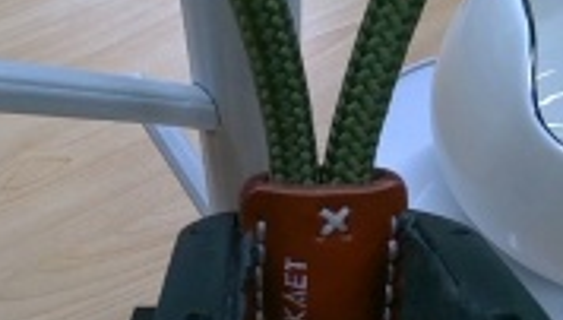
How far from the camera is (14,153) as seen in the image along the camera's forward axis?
305mm

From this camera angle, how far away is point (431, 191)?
0.291 meters

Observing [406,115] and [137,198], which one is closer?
[137,198]

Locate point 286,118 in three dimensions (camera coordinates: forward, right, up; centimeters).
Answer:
(9.3, 0.1, 0.5)

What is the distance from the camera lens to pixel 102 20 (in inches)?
14.79

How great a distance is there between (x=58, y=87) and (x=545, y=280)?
0.673ft

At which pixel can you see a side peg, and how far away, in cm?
[42,93], 9.5 cm

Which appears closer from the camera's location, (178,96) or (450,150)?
(178,96)

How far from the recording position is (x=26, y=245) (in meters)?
0.270

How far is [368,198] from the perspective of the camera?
9.3 cm

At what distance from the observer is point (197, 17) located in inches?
4.02

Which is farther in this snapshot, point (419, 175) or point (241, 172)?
point (419, 175)

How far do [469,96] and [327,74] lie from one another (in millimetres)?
139

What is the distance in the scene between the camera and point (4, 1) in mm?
387

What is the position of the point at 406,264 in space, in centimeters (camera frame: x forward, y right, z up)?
(9.4, 1.7, -1.4)

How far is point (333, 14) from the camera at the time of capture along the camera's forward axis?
38.3 cm

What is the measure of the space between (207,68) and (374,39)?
34 millimetres

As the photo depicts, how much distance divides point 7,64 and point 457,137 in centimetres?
16.4

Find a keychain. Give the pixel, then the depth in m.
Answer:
[321, 293], 0.091 m
